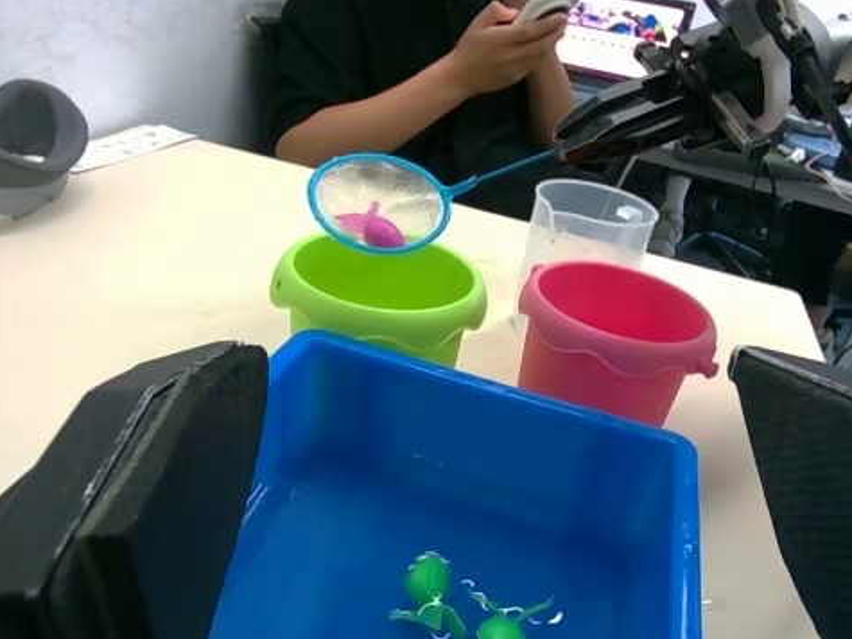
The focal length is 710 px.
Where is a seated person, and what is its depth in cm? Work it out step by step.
Pixel: (427, 33)
Edge pixels: (277, 41), (558, 41)
Span in the image = 558 − 277 = 281 px
True span ≈ 35.7 cm
Depth = focal length × true span / span in the image = 710 × 35.7 / 281 = 90.2 cm
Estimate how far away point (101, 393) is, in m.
0.072
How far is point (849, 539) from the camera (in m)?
0.070
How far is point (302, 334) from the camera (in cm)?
33.9
